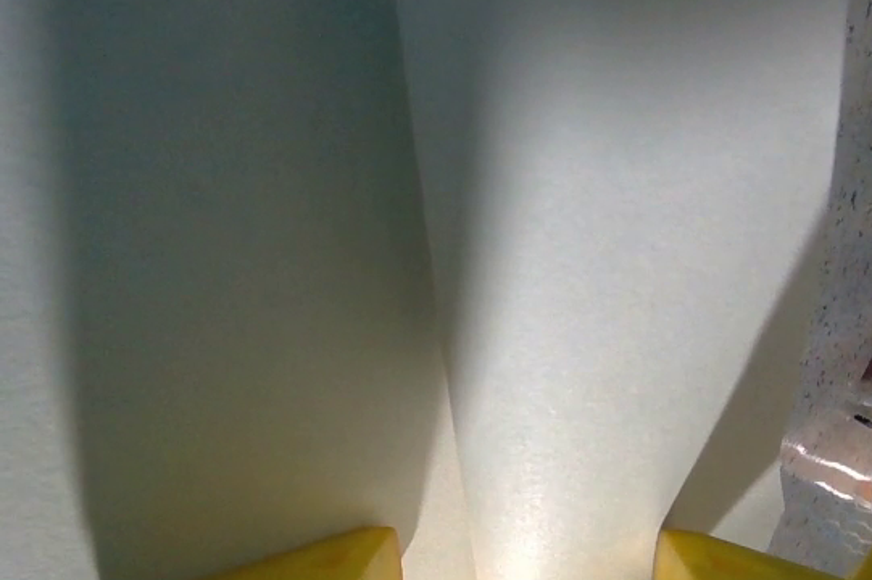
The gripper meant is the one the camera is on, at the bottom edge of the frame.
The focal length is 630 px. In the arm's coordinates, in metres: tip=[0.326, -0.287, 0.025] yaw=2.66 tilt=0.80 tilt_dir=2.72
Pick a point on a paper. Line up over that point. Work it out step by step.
Paper: at (613, 271)
Where the gripper would land: (475, 527)
Gap right in the image ≈ 0.021 m
Gap up in the image ≈ 0.040 m
Image right, in the arm's axes = (cos(yaw), sin(yaw)) = (cos(2.66), sin(2.66)) = (-0.886, 0.463)
Image up, in the arm's axes = (-sin(yaw), cos(yaw)) = (-0.463, -0.886)
Move = gap right · image right + gap up · image up = 0.021 · (-0.886, 0.463) + 0.040 · (-0.463, -0.886) = (-0.037, -0.026) m
New position = tip + move = (0.326, -0.287) + (-0.037, -0.026) = (0.289, -0.313) m
Length of the move = √((-0.037)² + (-0.026)²) = 0.045 m
Lined up to begin with (within 0.02 m)? 0.045 ≥ 0.02, so no
